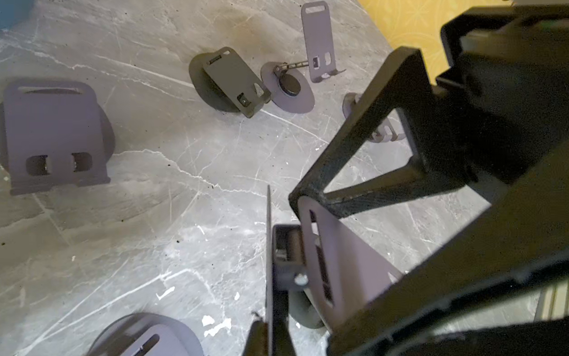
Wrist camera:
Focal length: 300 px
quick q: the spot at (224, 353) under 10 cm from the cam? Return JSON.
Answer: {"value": false}
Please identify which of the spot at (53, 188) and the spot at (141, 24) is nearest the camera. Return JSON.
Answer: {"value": "spot at (53, 188)"}
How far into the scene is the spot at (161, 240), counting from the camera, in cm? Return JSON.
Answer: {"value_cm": 24.4}
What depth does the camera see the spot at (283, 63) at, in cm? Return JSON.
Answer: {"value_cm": 42.5}
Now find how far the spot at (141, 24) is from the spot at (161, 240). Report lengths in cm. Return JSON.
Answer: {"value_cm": 23.3}
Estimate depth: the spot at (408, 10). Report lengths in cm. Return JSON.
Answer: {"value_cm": 66.5}
